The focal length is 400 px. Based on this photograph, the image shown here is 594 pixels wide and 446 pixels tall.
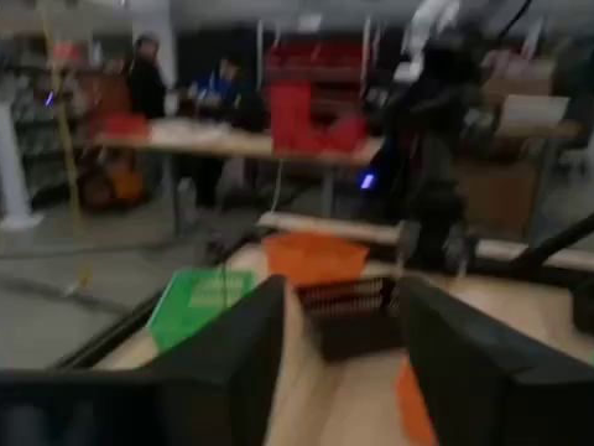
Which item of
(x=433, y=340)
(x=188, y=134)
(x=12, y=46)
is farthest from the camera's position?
(x=12, y=46)

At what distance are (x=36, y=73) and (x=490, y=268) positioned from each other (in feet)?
14.674

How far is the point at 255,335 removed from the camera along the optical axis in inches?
2.80

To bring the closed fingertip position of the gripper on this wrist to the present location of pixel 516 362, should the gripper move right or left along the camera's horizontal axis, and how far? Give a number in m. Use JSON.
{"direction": "right", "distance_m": 0.020}

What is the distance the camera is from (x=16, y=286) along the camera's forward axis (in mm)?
2477

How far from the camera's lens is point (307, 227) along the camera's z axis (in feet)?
2.984

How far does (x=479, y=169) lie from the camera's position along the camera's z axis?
241.1 centimetres

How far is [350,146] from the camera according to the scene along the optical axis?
241.2 cm

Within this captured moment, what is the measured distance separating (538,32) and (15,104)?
5.207 m

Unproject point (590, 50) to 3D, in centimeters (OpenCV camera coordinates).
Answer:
(307.1, -180.4, 403.7)

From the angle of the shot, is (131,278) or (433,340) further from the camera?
(131,278)

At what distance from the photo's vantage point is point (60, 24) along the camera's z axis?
428.2cm

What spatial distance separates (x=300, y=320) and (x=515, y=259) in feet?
1.332

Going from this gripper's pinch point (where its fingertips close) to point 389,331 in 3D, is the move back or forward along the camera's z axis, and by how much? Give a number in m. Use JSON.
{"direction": "forward", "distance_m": 0.391}

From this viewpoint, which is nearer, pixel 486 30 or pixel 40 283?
pixel 486 30

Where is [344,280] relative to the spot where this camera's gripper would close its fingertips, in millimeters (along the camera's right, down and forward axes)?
(53, 61, 457)

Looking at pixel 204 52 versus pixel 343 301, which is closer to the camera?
pixel 343 301

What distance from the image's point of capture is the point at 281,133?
2.438 m

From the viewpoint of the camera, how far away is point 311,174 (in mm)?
3917

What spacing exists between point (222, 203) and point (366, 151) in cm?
182.7

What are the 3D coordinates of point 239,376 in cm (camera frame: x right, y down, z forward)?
(-0.9, 2.3, 6.1)

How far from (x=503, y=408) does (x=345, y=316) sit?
0.515m

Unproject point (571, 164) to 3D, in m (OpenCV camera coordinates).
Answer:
(2.491, -0.534, 3.515)

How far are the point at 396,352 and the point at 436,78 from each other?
1.156ft

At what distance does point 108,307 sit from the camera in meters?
2.282

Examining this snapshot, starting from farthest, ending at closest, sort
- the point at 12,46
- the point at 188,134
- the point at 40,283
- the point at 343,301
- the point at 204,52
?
the point at 204,52 > the point at 12,46 > the point at 188,134 > the point at 40,283 > the point at 343,301

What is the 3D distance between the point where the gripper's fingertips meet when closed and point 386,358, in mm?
410
